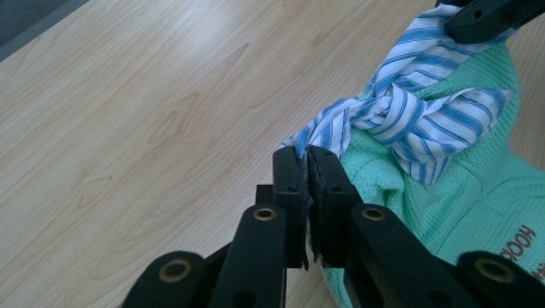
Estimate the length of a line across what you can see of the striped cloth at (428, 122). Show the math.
Physical size ≈ 4.1 cm
Opposite edges: (378, 68), (456, 152)
Apparent size = √((456 − 378)² + (152 − 68)²) = 115 px
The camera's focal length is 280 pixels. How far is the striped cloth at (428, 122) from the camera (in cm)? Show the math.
Depth = focal length × physical size / apparent size = 280 × 4.1 / 115 = 10.0 cm
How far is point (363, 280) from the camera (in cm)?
6.6
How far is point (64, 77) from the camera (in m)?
0.26
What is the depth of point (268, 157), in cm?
21.9
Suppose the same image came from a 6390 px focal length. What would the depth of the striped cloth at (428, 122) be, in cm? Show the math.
Depth = focal length × physical size / apparent size = 6390 × 4.1 / 115 = 227.8 cm
